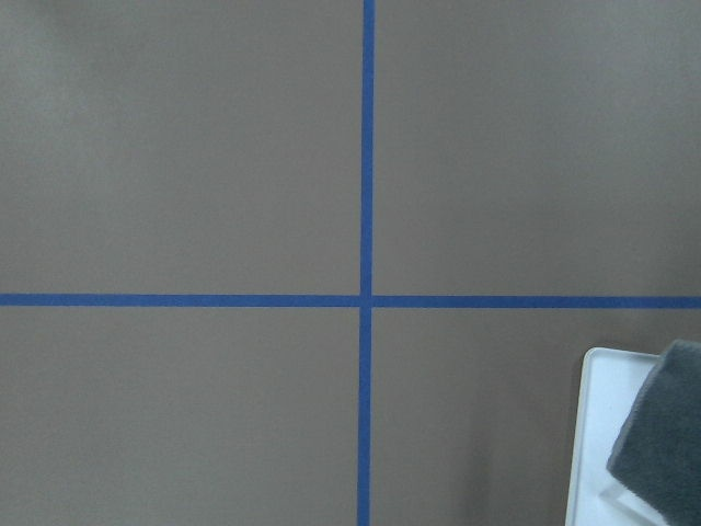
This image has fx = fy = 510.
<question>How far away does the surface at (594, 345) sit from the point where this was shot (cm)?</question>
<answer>Approximately 42.3 cm</answer>
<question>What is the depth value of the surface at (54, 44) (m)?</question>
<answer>Approximately 0.435 m</answer>
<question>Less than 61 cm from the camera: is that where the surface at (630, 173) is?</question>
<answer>Yep</answer>
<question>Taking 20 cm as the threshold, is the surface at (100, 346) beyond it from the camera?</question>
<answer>Yep</answer>
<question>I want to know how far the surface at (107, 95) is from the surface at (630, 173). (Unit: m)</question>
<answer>Approximately 0.451 m</answer>
